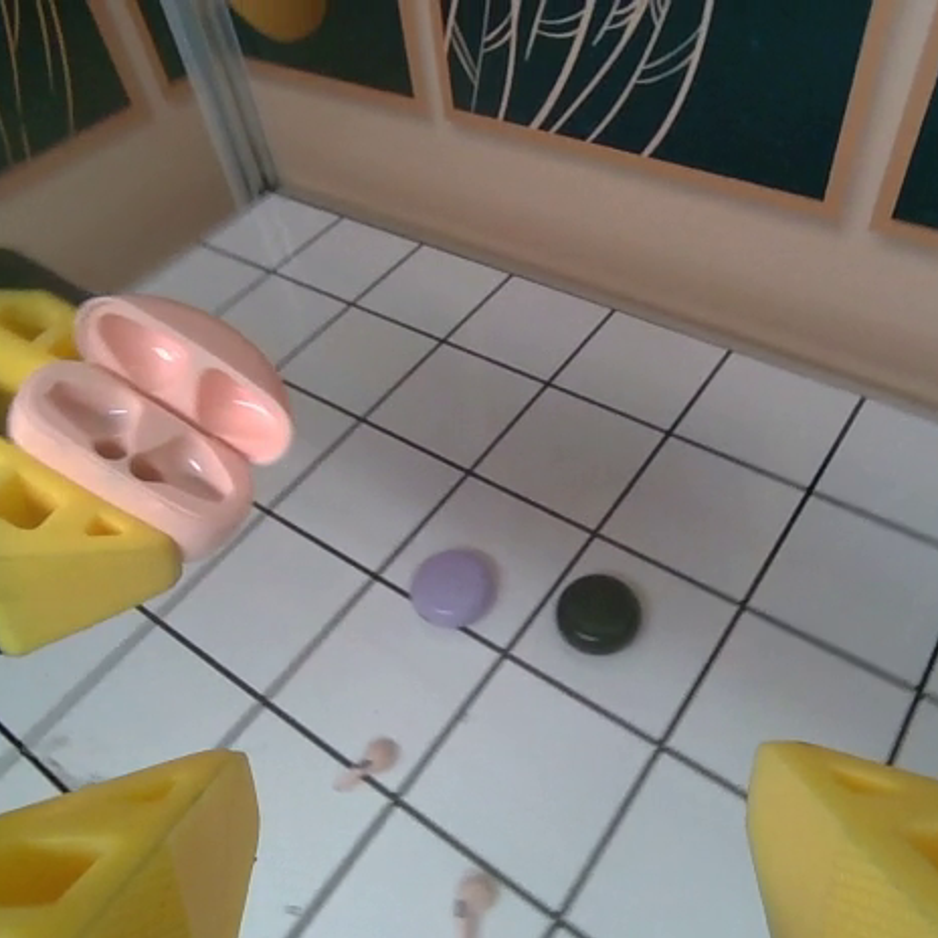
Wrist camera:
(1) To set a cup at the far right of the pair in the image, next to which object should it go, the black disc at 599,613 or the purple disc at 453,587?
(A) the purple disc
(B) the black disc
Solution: B
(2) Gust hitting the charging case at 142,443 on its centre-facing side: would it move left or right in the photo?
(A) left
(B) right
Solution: A
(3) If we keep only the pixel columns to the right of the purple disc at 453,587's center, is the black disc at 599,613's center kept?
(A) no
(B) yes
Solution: B
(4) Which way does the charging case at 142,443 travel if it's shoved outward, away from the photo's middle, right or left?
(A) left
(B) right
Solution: A
